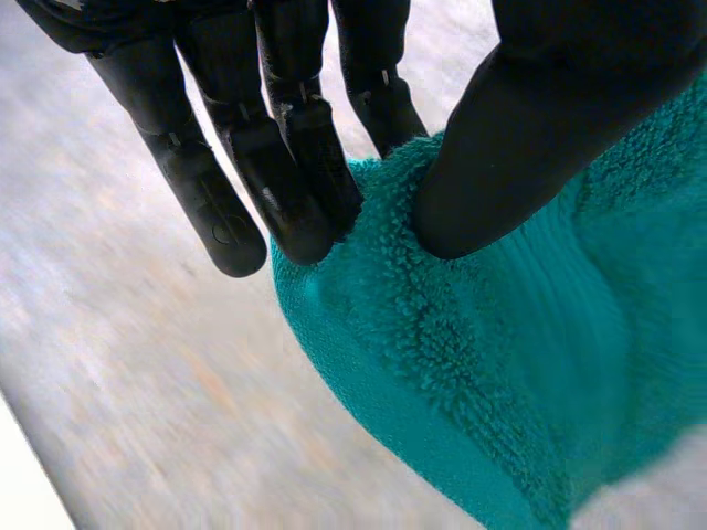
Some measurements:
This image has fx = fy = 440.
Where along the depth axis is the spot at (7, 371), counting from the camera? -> around 600 millimetres
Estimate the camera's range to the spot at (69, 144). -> around 713 millimetres
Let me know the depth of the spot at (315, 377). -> around 527 millimetres
